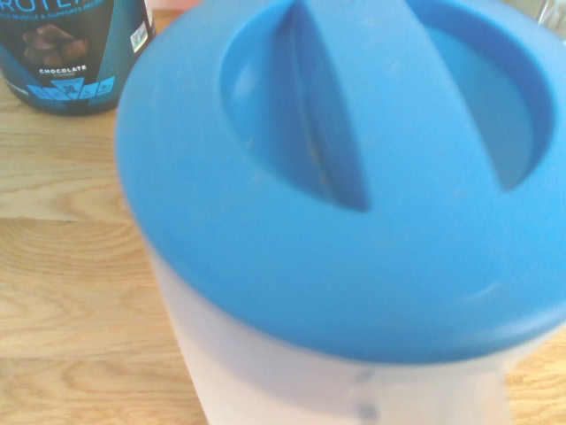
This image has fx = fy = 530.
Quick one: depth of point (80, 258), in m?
0.364
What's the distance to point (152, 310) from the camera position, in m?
0.347
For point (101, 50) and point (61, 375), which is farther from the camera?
point (101, 50)
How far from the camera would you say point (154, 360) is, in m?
0.331
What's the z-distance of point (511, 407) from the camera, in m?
0.326
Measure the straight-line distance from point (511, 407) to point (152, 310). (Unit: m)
0.229
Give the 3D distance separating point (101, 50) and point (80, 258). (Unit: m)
0.145
